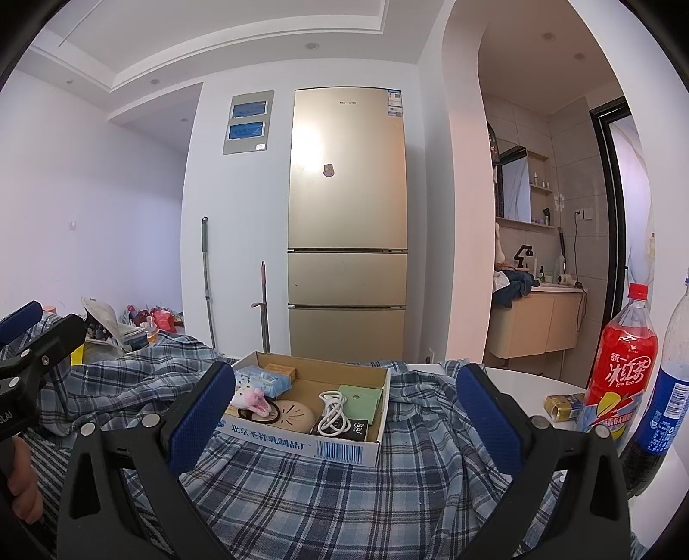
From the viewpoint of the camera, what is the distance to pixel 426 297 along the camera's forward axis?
1628mm

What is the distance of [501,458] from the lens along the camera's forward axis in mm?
63

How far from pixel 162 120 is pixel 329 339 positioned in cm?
293.5

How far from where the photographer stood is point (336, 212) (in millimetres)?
1114

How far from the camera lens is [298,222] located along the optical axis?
3.680 feet

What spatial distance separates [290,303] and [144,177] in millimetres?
2880

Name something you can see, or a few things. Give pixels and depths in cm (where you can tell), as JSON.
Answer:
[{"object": "small plush toy", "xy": [249, 398], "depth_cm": 29.6}, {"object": "shallow cardboard box", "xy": [344, 448], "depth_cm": 24.0}, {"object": "red iced-tea bottle", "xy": [625, 366]}, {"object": "gold fridge", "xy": [347, 224], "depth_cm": 112.1}, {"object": "coiled white cable", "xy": [332, 412]}]

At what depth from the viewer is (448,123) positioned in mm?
1136

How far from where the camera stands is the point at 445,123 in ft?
3.827

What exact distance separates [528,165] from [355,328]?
1.790 meters

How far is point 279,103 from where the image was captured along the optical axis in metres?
1.511

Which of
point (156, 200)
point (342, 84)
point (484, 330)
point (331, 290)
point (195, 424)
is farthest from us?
point (156, 200)

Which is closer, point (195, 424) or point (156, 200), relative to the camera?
point (195, 424)

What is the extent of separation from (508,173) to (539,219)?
42.4 centimetres

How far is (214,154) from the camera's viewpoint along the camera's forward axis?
155.9 centimetres

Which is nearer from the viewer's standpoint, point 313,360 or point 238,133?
point 313,360

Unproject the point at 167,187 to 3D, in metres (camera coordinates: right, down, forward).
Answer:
(-2.377, -1.361, 2.821)

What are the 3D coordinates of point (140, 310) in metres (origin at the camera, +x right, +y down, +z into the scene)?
(-2.446, 0.272, 2.503)
